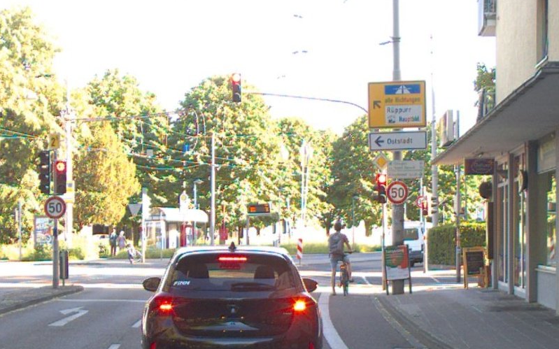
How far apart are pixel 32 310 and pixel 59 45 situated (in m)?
51.4

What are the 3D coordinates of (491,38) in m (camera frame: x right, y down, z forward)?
(5.57, -3.41, 29.96)

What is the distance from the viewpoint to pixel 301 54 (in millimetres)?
30663

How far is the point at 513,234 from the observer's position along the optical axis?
2609cm

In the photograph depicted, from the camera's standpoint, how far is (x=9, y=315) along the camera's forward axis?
21.8 meters

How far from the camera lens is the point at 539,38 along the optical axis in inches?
880

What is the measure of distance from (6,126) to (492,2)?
48.7 m

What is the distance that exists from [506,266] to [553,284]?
6286 millimetres

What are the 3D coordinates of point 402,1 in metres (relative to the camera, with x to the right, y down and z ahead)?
(3.25, -4.35, 30.19)

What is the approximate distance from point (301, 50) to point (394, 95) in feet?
8.98

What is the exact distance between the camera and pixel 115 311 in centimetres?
2360

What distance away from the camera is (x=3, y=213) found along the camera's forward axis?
71.6 metres

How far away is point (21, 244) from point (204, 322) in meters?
60.5

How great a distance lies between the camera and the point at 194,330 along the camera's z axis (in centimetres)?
979

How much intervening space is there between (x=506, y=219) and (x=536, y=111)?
1055 centimetres

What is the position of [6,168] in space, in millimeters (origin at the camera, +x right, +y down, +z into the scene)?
(-17459, -353, 72368)

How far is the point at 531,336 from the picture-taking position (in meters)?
16.0

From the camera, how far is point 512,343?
15.3 meters
